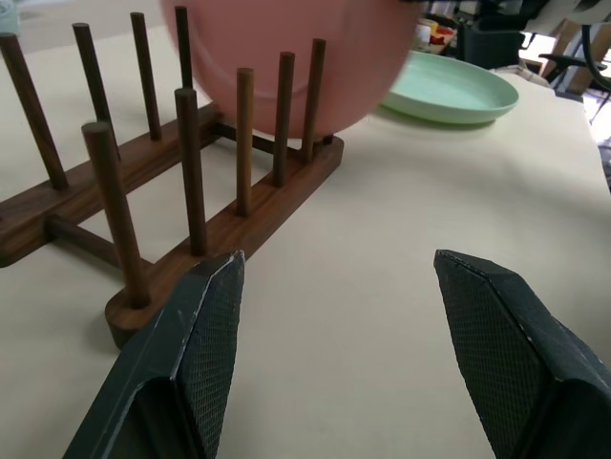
As far as I can tell, the spot at (565, 111) is 46.9 cm from the camera.
In this photo, of the spot at (580, 348) and the spot at (321, 288), the more distant one is the spot at (321, 288).
The camera sees the spot at (150, 325) at a depth of 6.8 cm.
Measured in 3D, the distance from the spot at (150, 325) to the spot at (192, 99) is 9.3 cm.
